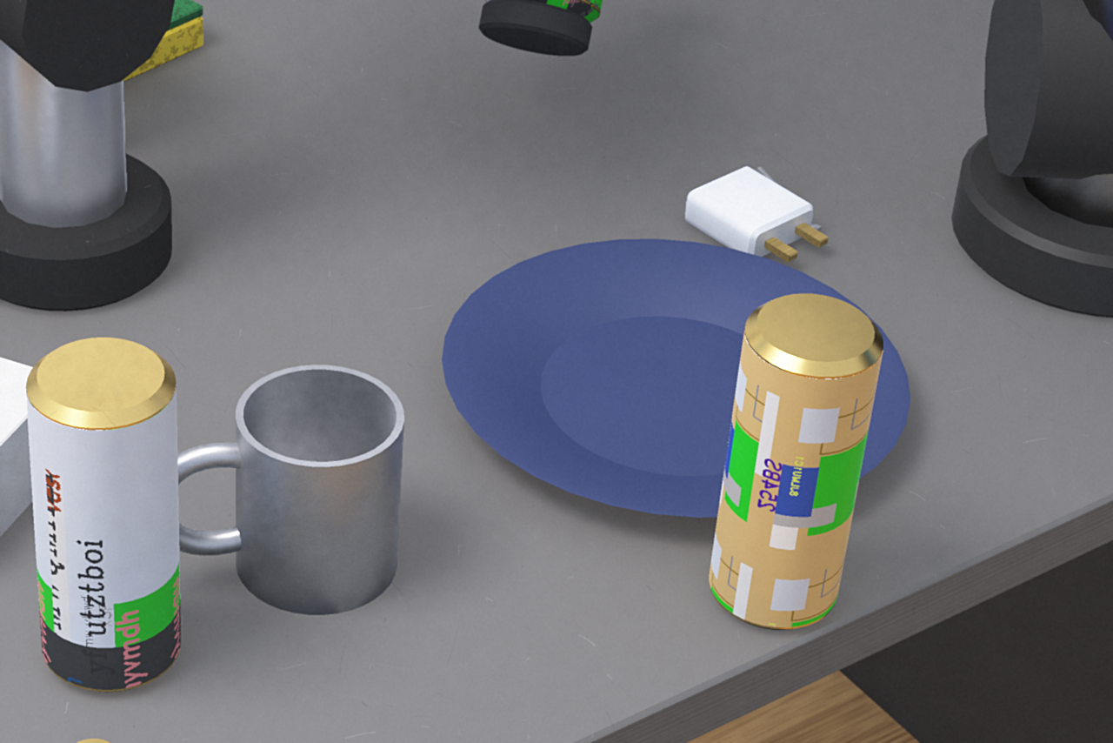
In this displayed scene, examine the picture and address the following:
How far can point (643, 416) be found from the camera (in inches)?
44.09

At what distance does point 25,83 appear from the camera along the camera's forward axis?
3.638 ft

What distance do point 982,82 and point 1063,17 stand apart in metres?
0.24

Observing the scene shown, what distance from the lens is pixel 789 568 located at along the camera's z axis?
99.3cm

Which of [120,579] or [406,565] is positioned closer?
[120,579]

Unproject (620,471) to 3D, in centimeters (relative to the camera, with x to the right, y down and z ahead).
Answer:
(2.7, 4.3, 108.1)

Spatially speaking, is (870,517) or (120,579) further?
(870,517)

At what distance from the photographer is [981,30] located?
1.45 metres

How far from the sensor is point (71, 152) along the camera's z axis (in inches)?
44.48

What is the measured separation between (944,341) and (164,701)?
1.412 feet

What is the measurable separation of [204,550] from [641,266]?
29.4 cm

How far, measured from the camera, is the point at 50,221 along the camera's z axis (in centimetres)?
114.9

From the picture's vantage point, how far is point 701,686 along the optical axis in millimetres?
988

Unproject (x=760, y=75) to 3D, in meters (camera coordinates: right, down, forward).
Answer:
(0.112, -0.163, 1.387)

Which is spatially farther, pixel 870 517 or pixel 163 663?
pixel 870 517

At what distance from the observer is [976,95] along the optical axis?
138.7 centimetres

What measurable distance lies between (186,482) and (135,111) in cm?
30.8
